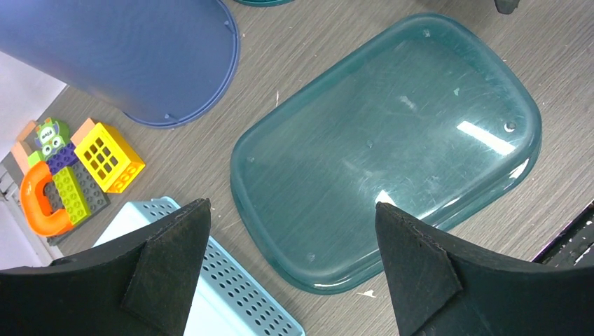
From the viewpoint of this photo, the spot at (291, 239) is 40.9 centimeters away.
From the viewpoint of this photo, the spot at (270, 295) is 40.7 centimeters away.
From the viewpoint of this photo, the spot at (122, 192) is 48.4 centimeters away.
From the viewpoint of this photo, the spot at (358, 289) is 38.1 centimeters away.
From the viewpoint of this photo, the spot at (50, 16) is 25.9 centimeters away.
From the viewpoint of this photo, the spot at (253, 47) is 46.5 centimeters away.
